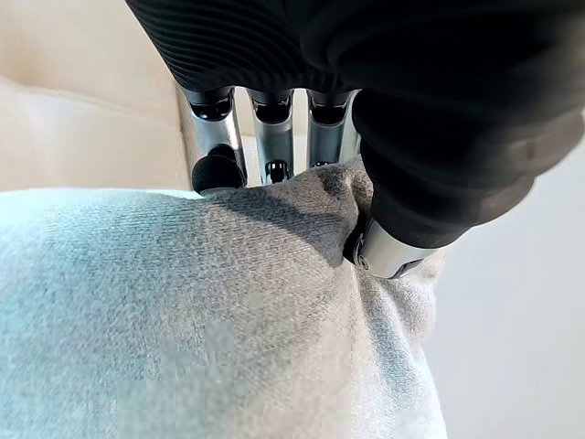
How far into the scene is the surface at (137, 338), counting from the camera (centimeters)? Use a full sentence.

The z-distance from the camera to the surface at (137, 338) is 7.8 cm.

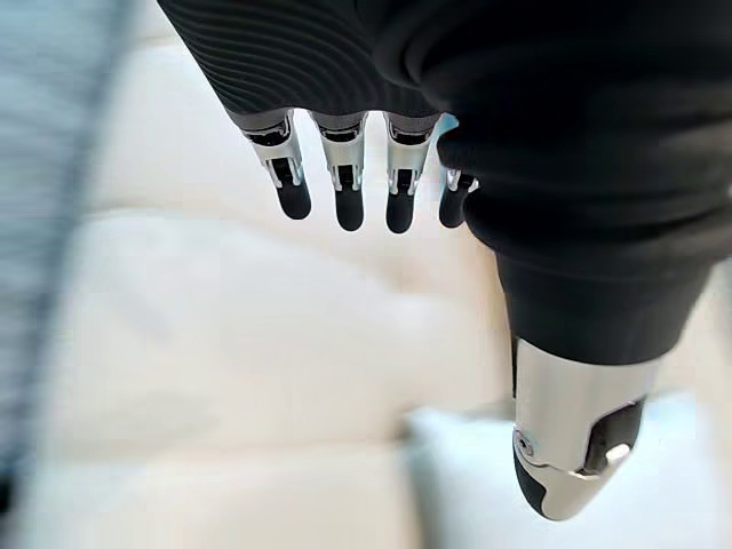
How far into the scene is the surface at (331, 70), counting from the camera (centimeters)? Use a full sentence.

The z-distance from the camera to the surface at (331, 70) is 7.9 cm.

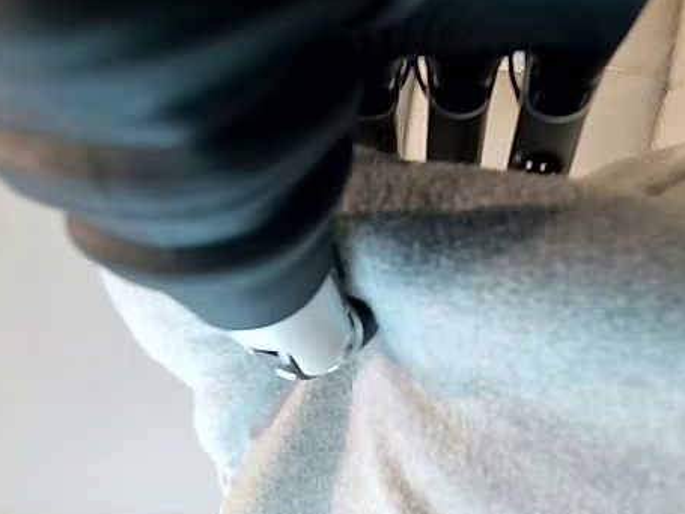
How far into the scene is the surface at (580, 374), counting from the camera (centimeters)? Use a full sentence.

The z-distance from the camera to the surface at (580, 374) is 9.8 cm.

